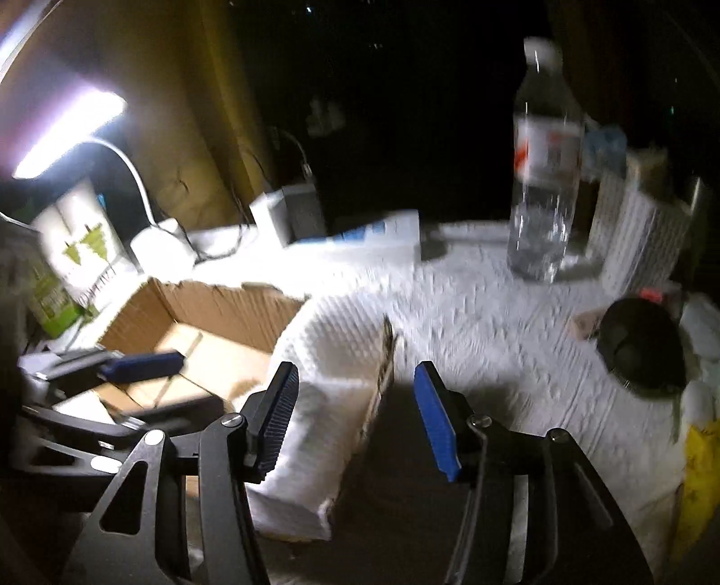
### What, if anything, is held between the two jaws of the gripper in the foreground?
Nothing; the jaws are open and empty.

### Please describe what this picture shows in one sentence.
A black gripper with blue pads on its fingers is positioned over a table with a white textured covering, on which there are an open cardboard box containing white material, a lit lamp, a clear plastic bottle and various other items.

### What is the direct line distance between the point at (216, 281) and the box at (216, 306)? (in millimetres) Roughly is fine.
29 mm

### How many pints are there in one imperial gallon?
Eight pints.

